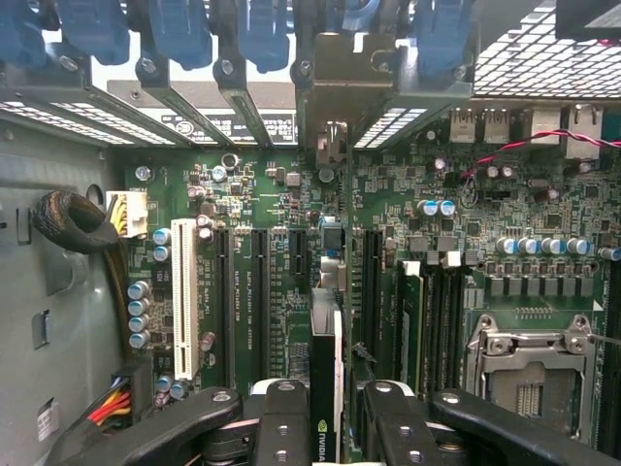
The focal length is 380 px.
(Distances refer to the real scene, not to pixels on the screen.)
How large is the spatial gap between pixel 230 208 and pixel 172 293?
58 millimetres

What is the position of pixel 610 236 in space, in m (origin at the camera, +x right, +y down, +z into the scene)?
(0.172, -0.001, 0.216)

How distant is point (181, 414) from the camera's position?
0.302 ft

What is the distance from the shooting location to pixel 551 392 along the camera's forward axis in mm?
222

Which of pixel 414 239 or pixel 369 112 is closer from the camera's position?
pixel 369 112

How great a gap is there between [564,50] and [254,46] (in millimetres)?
99

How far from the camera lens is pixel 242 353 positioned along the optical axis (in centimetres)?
21.8

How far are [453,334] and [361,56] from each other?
0.562 feet

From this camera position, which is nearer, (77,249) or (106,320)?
(77,249)

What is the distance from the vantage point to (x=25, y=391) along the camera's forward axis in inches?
5.76

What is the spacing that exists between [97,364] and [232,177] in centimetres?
12.0

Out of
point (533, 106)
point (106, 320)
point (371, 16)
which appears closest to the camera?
point (371, 16)

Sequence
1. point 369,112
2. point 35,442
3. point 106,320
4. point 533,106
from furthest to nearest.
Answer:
point 106,320 > point 533,106 > point 35,442 > point 369,112

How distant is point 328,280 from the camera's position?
0.525 ft

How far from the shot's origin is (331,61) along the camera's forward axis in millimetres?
98

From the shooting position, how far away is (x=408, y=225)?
21.3cm

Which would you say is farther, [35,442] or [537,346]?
[537,346]

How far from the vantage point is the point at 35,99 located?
0.354 ft

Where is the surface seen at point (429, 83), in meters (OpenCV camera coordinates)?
(0.032, -0.041, 0.101)

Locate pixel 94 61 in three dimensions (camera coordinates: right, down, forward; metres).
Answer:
(-0.056, -0.046, 0.098)

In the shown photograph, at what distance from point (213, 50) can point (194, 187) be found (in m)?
0.119

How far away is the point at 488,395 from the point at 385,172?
5.59 inches

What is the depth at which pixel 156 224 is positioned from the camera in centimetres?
21.0
